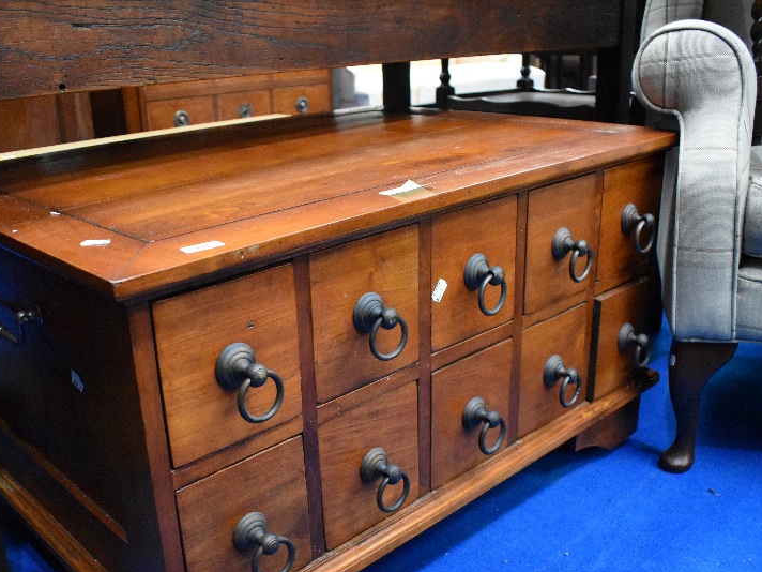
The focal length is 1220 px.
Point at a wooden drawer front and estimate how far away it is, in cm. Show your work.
Position in the image: (201, 352)
Edges: (180, 464), (263, 271)
Size in the image = √((263 − 180)² + (464 − 271)²) = 210 px
Actual size ≈ 20.9 cm
Distance from the camera = focal length × actual size ÷ size in the image = 1220 × 20.9 ÷ 210 = 121.4 cm
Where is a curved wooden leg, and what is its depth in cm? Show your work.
Position in the image: (690, 394)
Edges: (672, 472), (702, 343)
Size in the image = √((702 − 672)² + (472 − 343)²) = 132 px
Actual size ≈ 18.7 cm
Distance from the camera = focal length × actual size ÷ size in the image = 1220 × 18.7 ÷ 132 = 172.8 cm
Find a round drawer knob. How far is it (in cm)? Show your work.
Position in the image: (246, 377)
Edges: (225, 347), (273, 416)
Size in the image = √((273 − 225)² + (416 − 347)²) = 84 px
Actual size ≈ 8.3 cm
Distance from the camera = focal length × actual size ÷ size in the image = 1220 × 8.3 ÷ 84 = 120.5 cm
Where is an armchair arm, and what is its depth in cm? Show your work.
Position in the image: (702, 168)
Edges: (696, 20), (705, 339)
Size in the image = √((705 − 696)² + (339 − 20)²) = 319 px
Actual size ≈ 41.5 cm
Distance from the camera = focal length × actual size ÷ size in the image = 1220 × 41.5 ÷ 319 = 158.7 cm
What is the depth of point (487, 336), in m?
1.50
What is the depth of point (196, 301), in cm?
117.6
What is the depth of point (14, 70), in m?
1.28
